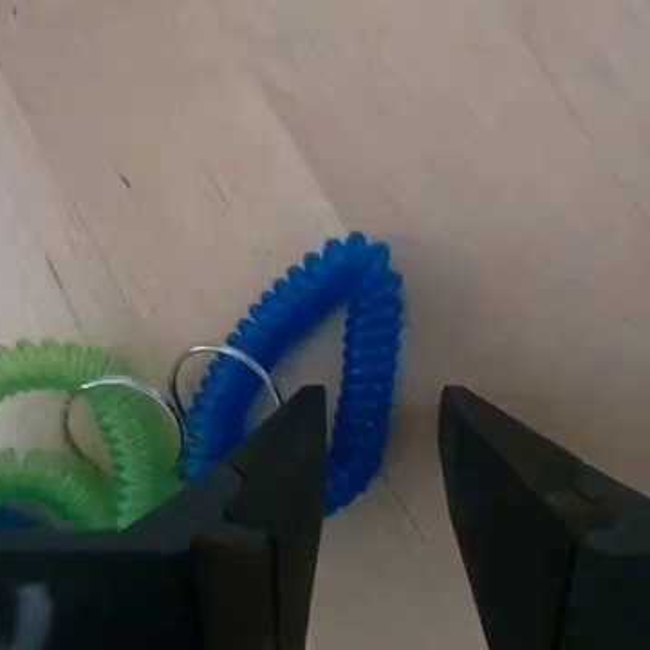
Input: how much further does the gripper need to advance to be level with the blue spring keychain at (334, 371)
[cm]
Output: 0.9 centimeters.
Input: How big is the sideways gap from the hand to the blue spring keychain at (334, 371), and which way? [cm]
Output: 1.0 centimeters to the left.
